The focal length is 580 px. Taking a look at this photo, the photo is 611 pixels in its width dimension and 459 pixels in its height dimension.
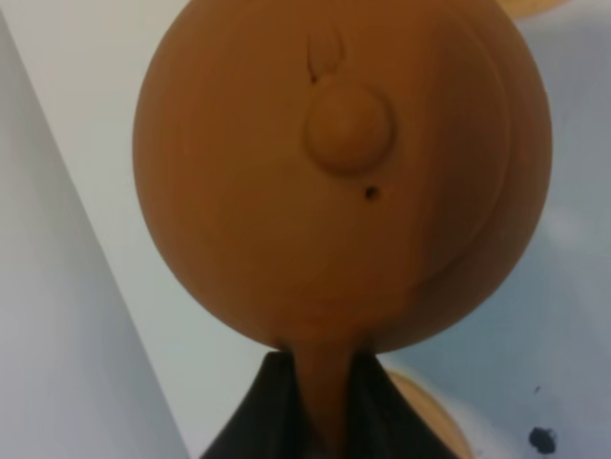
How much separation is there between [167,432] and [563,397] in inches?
14.59

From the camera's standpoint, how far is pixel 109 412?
1.546 ft

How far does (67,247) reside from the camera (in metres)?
0.474

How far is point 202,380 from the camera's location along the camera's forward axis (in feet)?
1.393

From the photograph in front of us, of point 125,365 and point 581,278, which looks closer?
point 581,278

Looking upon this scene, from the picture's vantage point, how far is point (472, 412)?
0.764 feet

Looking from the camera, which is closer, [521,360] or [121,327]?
[521,360]

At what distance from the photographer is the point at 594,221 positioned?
0.176 m

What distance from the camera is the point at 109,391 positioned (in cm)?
47.4

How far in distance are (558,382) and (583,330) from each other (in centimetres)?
2.3

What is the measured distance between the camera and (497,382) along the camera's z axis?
0.718ft

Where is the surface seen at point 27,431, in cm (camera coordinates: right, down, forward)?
(-20.0, 15.0, 42.6)

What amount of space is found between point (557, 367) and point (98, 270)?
387 mm

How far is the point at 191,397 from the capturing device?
0.448 metres

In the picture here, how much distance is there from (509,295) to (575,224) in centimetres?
3.7

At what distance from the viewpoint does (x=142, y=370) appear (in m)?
0.496

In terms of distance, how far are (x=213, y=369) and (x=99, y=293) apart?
0.136 m

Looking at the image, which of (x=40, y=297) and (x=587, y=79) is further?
(x=40, y=297)

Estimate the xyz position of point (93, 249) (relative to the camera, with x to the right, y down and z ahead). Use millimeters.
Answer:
(-176, 20, 492)

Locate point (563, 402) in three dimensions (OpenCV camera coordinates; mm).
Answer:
(89, 60, 200)
